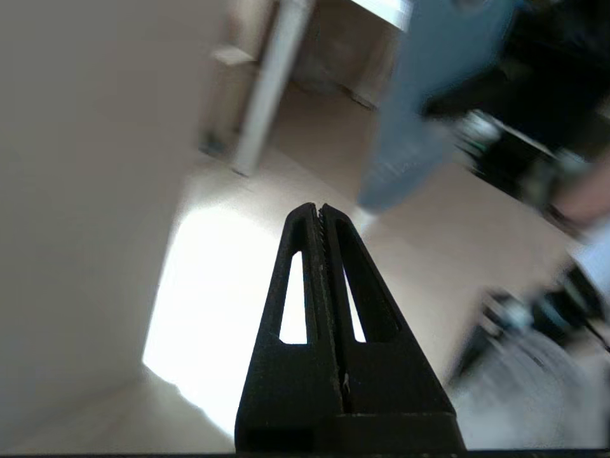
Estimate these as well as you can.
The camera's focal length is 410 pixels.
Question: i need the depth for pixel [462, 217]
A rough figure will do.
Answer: Around 189 cm.

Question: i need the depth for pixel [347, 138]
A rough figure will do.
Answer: Around 192 cm.

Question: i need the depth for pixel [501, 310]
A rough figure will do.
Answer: Around 64 cm.

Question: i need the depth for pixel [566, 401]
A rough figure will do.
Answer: Around 31 cm.

